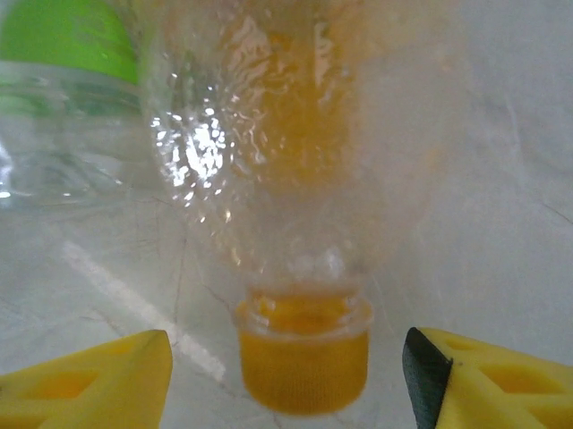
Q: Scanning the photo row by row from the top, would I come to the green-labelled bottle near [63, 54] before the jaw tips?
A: Yes.
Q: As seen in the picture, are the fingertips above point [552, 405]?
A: Yes.
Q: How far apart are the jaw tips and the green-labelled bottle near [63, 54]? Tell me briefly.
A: The Euclidean distance from the gripper fingertips to the green-labelled bottle near [63, 54] is 8.1cm.
